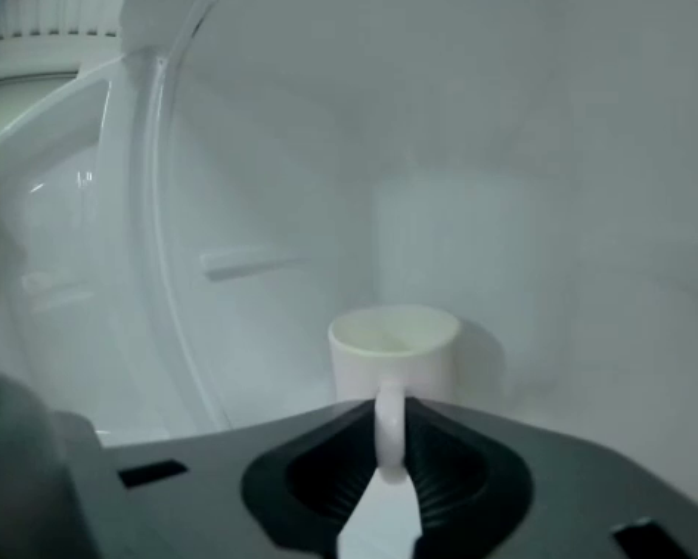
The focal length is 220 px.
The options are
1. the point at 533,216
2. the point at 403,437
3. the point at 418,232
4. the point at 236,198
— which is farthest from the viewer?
the point at 418,232

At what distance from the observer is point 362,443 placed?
0.08m

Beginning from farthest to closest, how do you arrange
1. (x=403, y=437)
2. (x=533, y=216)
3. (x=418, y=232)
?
(x=418, y=232) > (x=533, y=216) > (x=403, y=437)

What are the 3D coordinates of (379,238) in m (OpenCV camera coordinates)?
(0.028, -0.039, 0.204)

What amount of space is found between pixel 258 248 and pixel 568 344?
234 mm

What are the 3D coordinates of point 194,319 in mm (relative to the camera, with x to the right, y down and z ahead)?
(-101, 24, 132)

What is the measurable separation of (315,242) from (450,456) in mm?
165

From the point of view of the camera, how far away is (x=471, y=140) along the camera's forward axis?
5.44 inches

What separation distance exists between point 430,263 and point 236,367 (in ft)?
0.55

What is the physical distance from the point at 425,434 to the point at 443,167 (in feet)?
0.58

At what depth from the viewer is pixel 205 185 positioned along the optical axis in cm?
13.6

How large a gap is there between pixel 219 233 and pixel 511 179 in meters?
0.20

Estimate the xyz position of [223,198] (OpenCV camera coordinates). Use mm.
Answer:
(-87, -56, 144)

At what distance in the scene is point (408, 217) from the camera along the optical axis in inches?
7.16

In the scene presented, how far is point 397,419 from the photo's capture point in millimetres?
90

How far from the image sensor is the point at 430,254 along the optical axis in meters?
0.17

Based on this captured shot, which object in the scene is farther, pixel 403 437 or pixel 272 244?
pixel 272 244

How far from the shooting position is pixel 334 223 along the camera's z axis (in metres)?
0.19

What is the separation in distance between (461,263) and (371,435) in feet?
0.44

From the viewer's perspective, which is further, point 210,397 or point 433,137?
point 433,137

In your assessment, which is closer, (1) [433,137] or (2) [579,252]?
(2) [579,252]

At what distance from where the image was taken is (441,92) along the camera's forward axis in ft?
0.47

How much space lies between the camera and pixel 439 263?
0.17 meters
